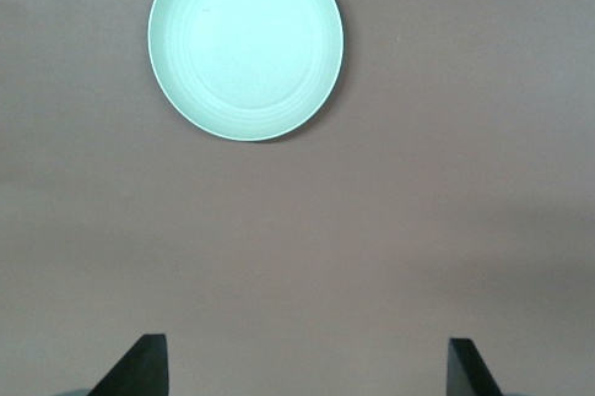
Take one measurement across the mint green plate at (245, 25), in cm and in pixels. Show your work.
Real size ≈ 22.8 cm
Opposite edges: (149, 39), (342, 39)
Size in pixels = 342 - 149 = 193 px
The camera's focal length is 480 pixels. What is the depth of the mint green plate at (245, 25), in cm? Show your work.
Depth = focal length · real size / size in pixels = 480 · 22.8 / 193 = 56.7 cm
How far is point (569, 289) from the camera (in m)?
0.60
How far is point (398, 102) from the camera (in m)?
0.57
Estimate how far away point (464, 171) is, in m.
0.58
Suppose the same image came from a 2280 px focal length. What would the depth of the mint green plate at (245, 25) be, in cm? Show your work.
Depth = focal length · real size / size in pixels = 2280 · 22.8 / 193 = 269.3 cm
